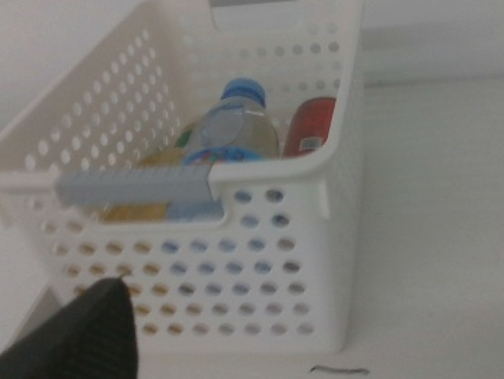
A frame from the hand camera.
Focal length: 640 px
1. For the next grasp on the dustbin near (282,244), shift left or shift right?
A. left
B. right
A.
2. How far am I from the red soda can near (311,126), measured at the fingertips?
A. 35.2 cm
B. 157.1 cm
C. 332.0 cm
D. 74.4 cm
A.
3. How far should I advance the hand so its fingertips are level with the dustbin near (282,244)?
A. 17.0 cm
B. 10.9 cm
A.
